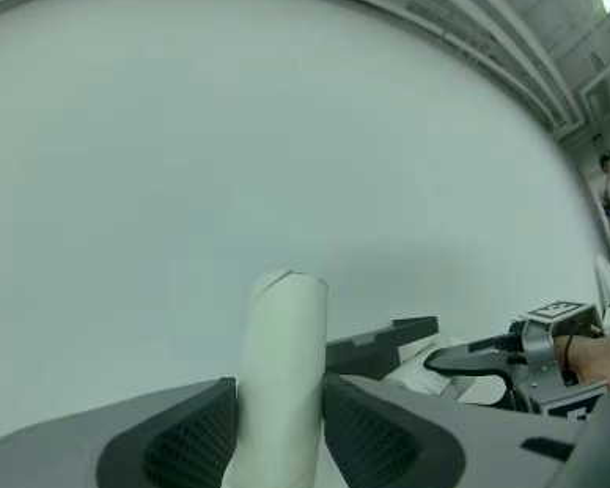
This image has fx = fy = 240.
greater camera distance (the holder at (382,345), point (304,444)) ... the holder at (382,345)
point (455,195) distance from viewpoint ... 564mm
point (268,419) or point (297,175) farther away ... point (297,175)
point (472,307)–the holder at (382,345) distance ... 355mm
